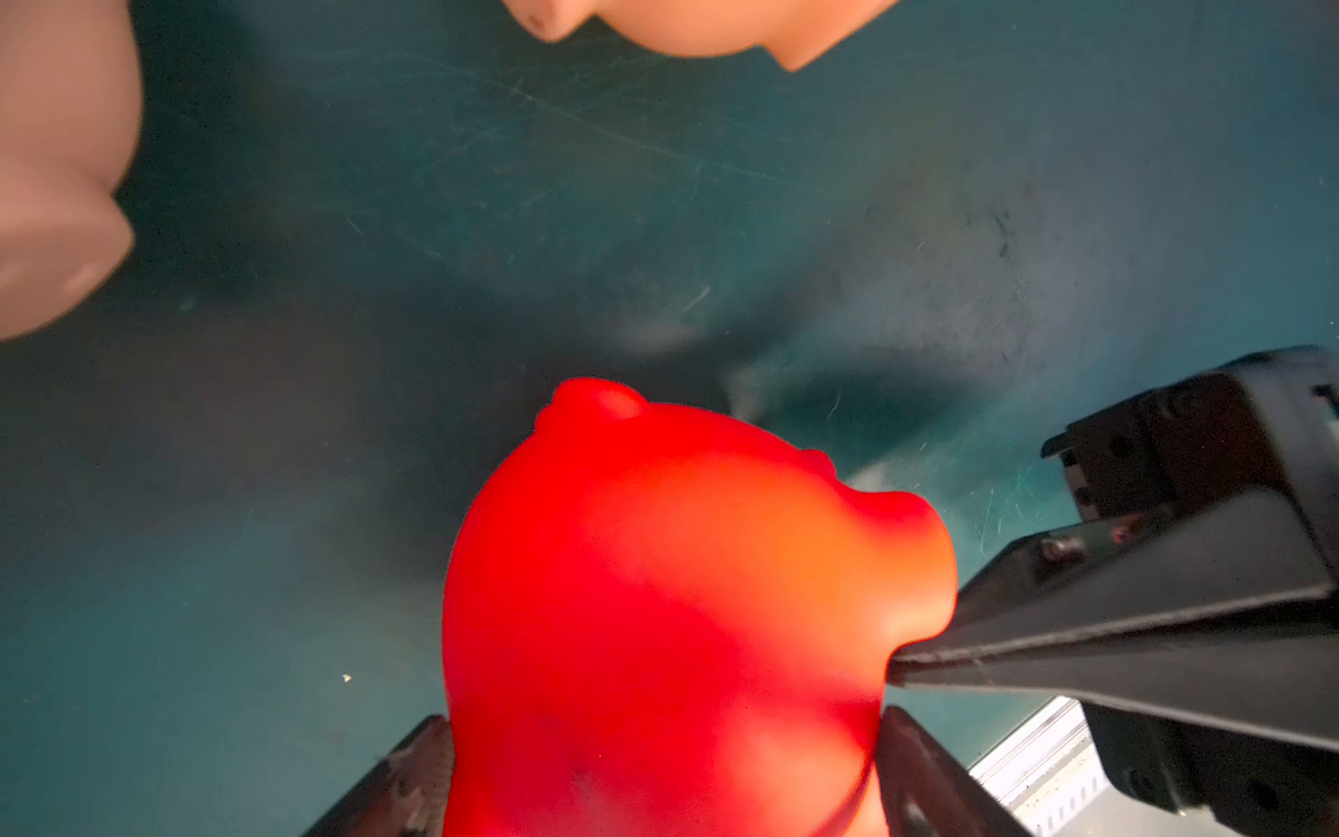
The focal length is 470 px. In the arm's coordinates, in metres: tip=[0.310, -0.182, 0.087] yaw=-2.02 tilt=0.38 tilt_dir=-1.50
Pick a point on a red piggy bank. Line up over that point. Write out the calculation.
Red piggy bank: pixel (685, 597)
Where the gripper would land: (662, 698)
Offset right in the image ≈ 0.004 m
Offset up in the image ≈ 0.024 m
Image right, in the arm's axes = (cos(yaw), sin(yaw)) = (cos(-2.02), sin(-2.02)) = (-0.434, -0.901)
Image up, in the arm's axes = (-sin(yaw), cos(yaw)) = (0.901, -0.434)
Move = offset right · image right + offset up · image up = 0.004 · (-0.434, -0.901) + 0.024 · (0.901, -0.434) = (0.020, -0.014) m
New position = tip + move = (0.310, -0.182) + (0.020, -0.014) = (0.330, -0.196) m
Distance to move = √(0.020² + (-0.014)²) = 0.024 m
Lined up already (within 0.02 m)? 0.024 ≥ 0.02, so no
